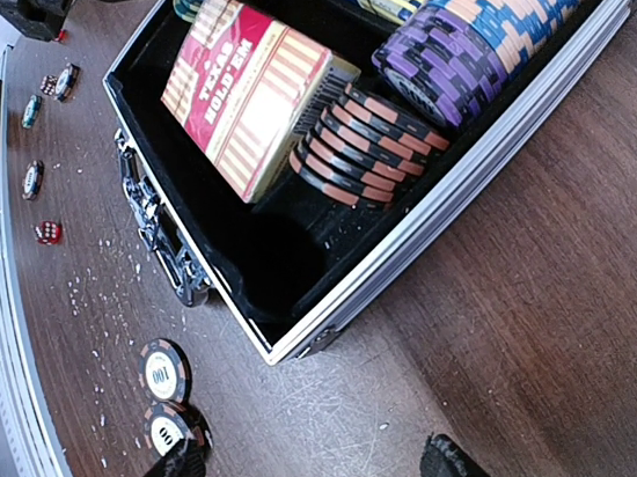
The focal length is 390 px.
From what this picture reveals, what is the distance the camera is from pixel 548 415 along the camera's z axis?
10.9cm

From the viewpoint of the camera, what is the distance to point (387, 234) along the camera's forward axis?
0.118m

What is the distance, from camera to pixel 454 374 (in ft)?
0.415

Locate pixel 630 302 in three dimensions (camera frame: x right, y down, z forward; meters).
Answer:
(0.104, 0.020, 0.101)

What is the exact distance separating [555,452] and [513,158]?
0.104 meters

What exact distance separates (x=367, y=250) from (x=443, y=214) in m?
0.026

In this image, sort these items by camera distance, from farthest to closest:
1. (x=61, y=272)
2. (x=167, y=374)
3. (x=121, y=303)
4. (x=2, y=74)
(x=2, y=74), (x=61, y=272), (x=121, y=303), (x=167, y=374)

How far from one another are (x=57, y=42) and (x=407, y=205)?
1.591 feet

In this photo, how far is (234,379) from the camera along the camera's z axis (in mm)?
170

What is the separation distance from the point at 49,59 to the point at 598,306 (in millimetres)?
549

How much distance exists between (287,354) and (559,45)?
134 millimetres

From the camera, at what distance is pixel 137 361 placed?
0.670ft

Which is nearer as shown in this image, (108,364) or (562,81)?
(562,81)

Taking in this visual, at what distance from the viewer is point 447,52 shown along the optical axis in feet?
0.322

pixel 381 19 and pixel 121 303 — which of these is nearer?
pixel 381 19

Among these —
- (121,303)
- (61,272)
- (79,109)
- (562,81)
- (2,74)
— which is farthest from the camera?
(2,74)

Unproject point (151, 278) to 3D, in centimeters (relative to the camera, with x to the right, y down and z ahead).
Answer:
(-9.4, 2.2, 20.6)

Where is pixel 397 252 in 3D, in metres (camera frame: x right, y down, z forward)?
(0.024, 0.004, 0.115)

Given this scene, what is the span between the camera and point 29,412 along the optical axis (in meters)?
0.279

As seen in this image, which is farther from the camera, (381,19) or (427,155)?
(381,19)

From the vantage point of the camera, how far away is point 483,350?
0.123 metres

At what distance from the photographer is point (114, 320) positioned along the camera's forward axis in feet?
0.719

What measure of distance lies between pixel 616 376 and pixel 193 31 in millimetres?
228
